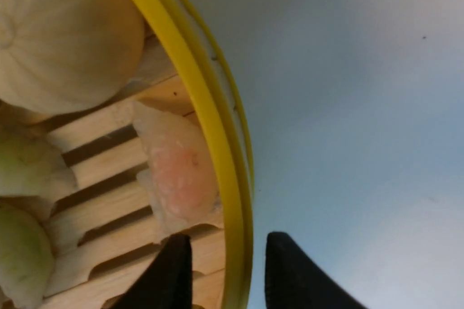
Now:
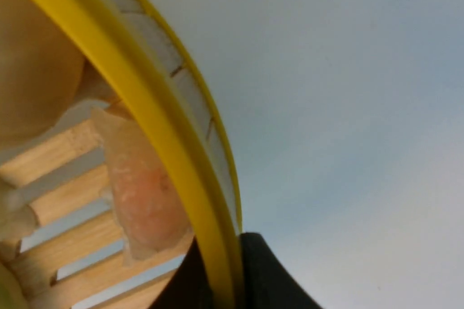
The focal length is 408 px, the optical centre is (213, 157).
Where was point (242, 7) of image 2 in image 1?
out of view
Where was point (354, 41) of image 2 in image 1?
out of view
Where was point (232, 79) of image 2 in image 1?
out of view
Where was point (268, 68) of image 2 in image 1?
out of view
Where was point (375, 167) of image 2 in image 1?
out of view
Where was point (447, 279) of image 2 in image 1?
out of view
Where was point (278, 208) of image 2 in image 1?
out of view
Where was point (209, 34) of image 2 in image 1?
out of view
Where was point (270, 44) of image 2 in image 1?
out of view
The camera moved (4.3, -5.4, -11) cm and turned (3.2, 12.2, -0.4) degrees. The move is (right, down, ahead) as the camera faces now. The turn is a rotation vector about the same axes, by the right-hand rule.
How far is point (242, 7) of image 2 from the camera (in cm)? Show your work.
Match in image 1: out of view, so can't triangulate
Depth ≈ 24.9 cm
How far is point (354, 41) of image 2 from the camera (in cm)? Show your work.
Match in image 1: out of view, so can't triangulate
Depth ≈ 26.4 cm
